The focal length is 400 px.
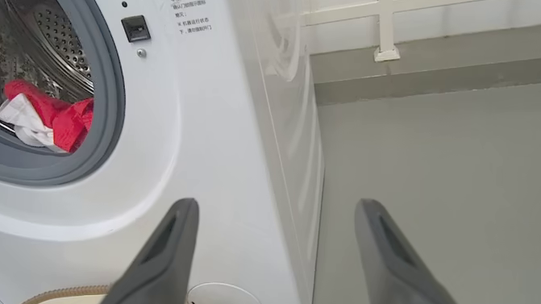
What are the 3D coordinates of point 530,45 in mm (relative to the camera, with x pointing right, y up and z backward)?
(715, 292, -1108)

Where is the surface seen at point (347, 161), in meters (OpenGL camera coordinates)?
(0.180, -0.025, -0.939)

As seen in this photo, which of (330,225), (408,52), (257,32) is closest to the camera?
(257,32)

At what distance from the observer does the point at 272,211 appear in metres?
0.43

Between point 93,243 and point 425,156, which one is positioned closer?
point 93,243

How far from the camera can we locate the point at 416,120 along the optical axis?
1.04m

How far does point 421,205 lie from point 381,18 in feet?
2.21

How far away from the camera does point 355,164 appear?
0.93 m

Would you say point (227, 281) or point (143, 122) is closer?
point (143, 122)

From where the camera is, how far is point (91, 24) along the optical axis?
0.36 metres

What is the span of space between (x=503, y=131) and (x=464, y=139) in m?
0.09

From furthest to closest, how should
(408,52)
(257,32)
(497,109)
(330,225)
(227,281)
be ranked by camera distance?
(408,52), (497,109), (330,225), (227,281), (257,32)

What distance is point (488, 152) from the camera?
2.799ft

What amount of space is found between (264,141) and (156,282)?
1.029ft

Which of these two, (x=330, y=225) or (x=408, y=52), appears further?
(x=408, y=52)

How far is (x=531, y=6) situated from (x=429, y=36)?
0.958ft

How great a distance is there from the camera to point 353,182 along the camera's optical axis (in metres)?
0.86

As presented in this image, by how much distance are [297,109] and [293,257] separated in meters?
0.22

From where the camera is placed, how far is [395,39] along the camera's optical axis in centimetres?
133.6

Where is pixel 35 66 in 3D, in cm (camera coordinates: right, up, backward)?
(-45.2, 16.4, -76.1)

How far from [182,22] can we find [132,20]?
0.06 meters

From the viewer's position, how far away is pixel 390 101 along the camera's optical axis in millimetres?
1173

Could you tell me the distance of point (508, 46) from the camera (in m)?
1.13
